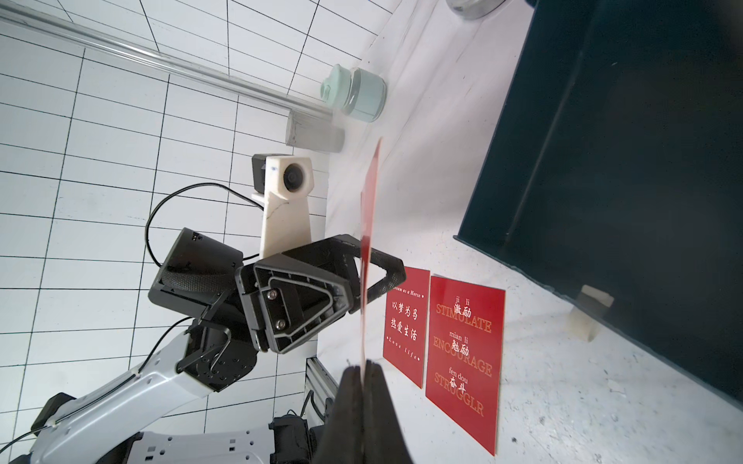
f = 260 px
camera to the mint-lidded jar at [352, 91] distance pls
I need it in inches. Roughly 18.6 in from the viewpoint.
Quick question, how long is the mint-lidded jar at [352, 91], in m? That's around 0.117 m.
